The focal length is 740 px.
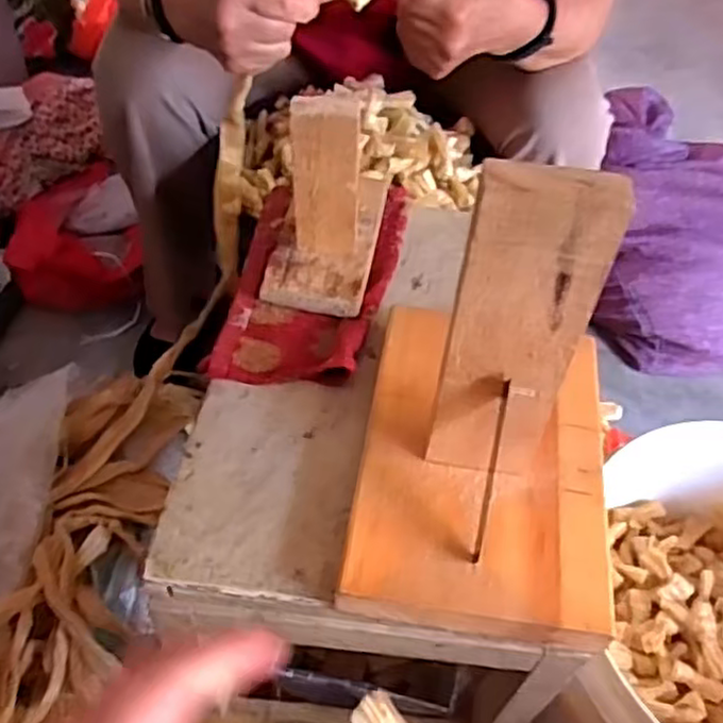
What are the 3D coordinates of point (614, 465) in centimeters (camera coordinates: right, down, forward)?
(24.3, 10.0, 70.7)

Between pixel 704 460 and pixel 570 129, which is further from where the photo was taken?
pixel 570 129

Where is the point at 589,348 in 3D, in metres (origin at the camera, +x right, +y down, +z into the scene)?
(0.151, -0.009, 0.488)

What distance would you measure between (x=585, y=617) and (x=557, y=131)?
54.4cm

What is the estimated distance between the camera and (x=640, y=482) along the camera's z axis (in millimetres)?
702

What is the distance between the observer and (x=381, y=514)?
1.318ft

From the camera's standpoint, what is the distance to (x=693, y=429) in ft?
2.178

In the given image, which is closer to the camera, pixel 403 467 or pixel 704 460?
pixel 403 467

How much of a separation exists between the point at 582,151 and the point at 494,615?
565 mm

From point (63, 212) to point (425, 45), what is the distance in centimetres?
69.3

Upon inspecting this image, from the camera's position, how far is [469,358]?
353mm

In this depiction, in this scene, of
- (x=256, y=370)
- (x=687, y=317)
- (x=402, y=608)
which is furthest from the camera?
(x=687, y=317)

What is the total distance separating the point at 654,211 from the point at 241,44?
0.717 metres

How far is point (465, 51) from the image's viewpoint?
0.572 metres

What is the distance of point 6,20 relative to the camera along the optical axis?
45.52 inches

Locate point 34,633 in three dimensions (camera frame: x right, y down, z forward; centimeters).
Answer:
(-29.6, 24.6, 66.6)

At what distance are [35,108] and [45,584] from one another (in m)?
0.728

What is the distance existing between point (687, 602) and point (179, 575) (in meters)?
0.457

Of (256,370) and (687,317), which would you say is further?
(687,317)

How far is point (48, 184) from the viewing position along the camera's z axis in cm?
109.5

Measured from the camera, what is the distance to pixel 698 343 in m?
1.058

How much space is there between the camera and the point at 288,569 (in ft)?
1.334

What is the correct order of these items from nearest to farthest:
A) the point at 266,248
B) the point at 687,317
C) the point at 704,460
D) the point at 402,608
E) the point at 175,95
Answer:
the point at 402,608
the point at 266,248
the point at 704,460
the point at 175,95
the point at 687,317
